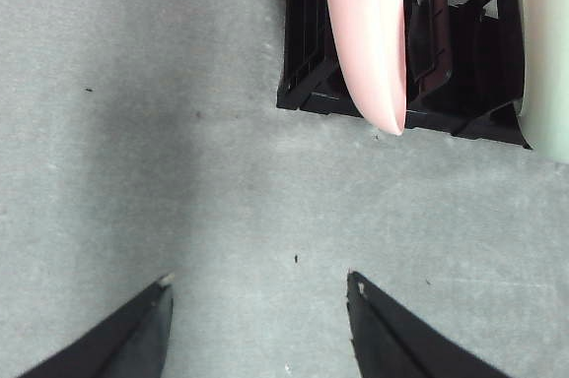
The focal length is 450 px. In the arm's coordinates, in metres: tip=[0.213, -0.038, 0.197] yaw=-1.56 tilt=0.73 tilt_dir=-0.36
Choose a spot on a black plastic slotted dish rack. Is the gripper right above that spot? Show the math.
Black plastic slotted dish rack: pixel (464, 52)
Going straight down, the gripper lands at: (175, 310)
Error right in the picture ≈ 0.225 m
Error up in the picture ≈ 0.210 m
Picture right, in the arm's axes = (cos(yaw), sin(yaw)) = (cos(-1.56), sin(-1.56)) = (0.011, -1.000)
Picture up, in the arm's axes = (-sin(yaw), cos(yaw)) = (1.000, 0.011)
Move = error right · picture right + error up · picture up = 0.225 · (0.011, -1.000) + 0.210 · (1.000, 0.011) = (0.212, -0.223) m
Target = tip + move = (0.213, -0.038) + (0.212, -0.223) = (0.425, -0.261) m
Distance to move = √(0.212² + (-0.223)²) = 0.308 m
Lined up (within 0.02 m)? 0.308 ≥ 0.02, so no
